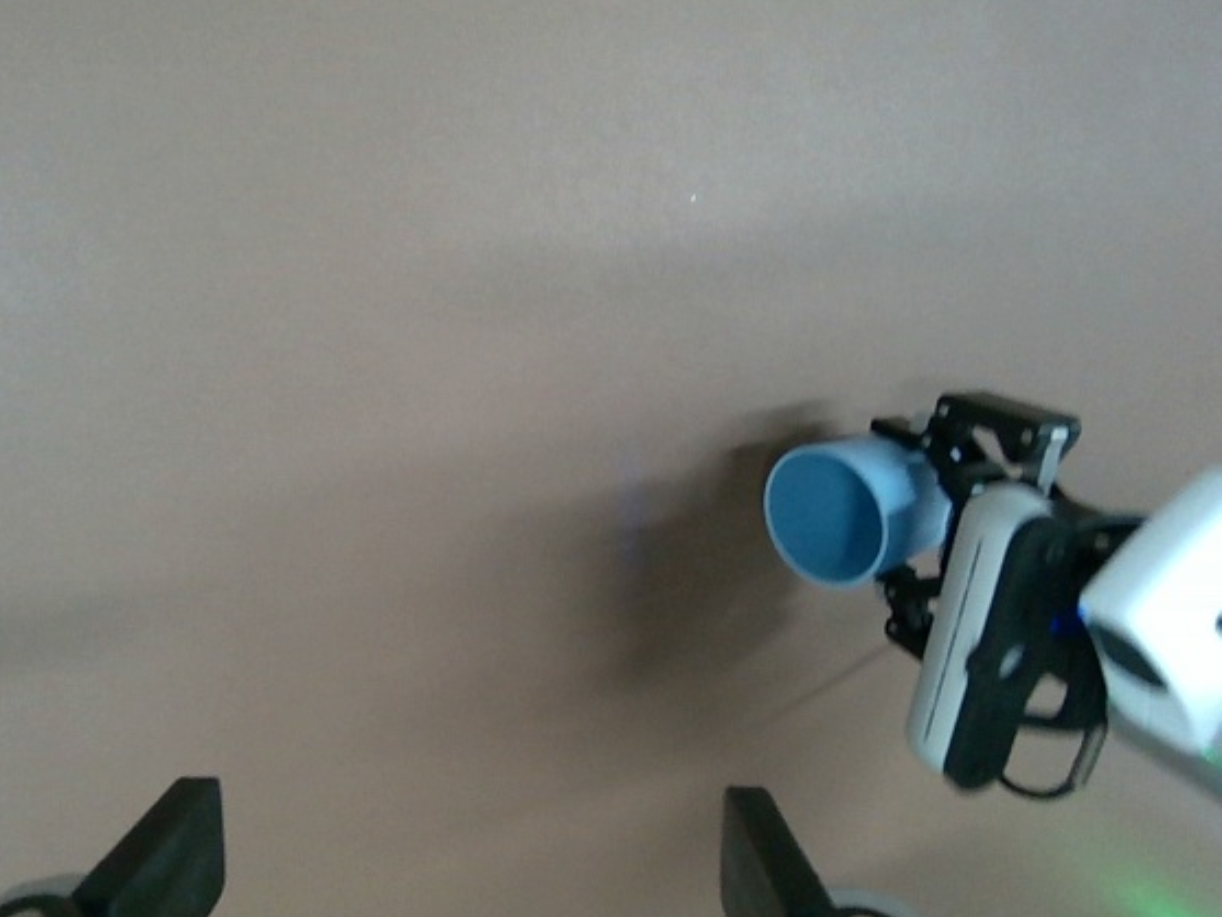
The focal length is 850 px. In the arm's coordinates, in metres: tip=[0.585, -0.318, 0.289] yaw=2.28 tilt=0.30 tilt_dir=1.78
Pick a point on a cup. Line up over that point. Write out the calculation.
Cup: pixel (845, 510)
Going straight down, the gripper lands at: (359, 512)
Gap right in the picture ≈ 0.217 m
Gap up in the picture ≈ 0.005 m
Picture right, in the arm's axes = (cos(yaw), sin(yaw)) = (cos(2.28), sin(2.28)) = (-0.651, 0.759)
Picture up, in the arm's axes = (-sin(yaw), cos(yaw)) = (-0.759, -0.651)
Move = gap right * picture right + gap up * picture up = 0.217 * (-0.651, 0.759) + 0.005 * (-0.759, -0.651) = (-0.145, 0.161) m
Target = tip + move = (0.585, -0.318) + (-0.145, 0.161) = (0.440, -0.157) m
Length of the move = sqrt((-0.145)^2 + 0.161^2) = 0.217 m
Already lined up (within 0.02 m)? 0.217 >= 0.02, so no
